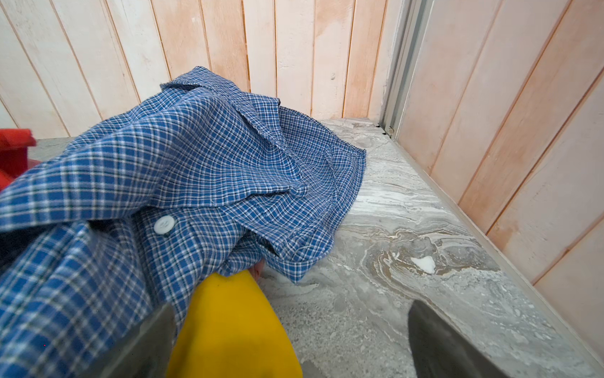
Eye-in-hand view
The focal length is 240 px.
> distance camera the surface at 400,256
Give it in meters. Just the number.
0.245
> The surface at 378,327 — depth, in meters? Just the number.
0.195
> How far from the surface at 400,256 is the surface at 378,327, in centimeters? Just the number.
7.4
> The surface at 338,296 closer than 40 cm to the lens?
Yes.
